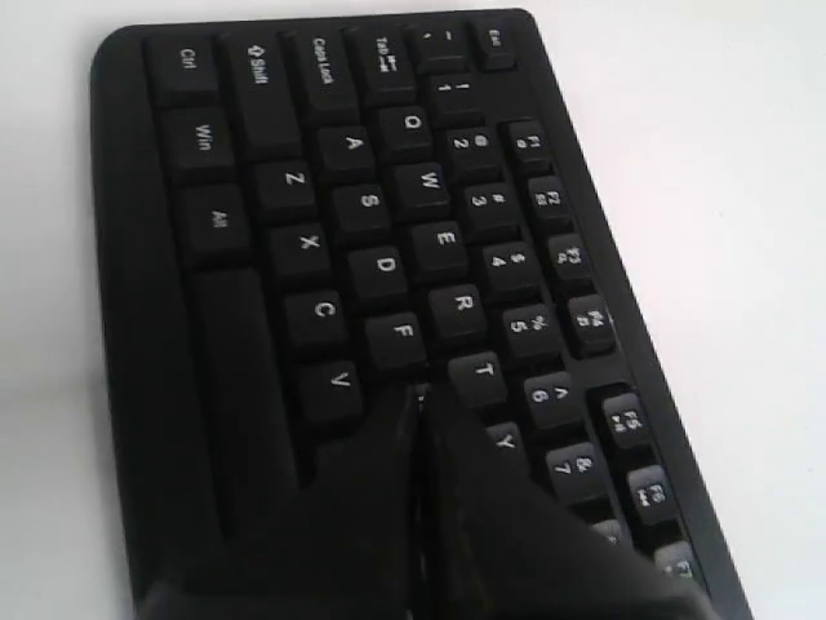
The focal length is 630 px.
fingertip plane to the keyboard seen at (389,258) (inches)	2.5
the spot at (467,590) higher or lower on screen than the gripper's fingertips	lower
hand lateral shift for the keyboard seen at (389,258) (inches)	0.3 left
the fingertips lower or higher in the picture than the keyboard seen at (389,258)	lower
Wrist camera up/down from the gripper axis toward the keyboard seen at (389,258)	up
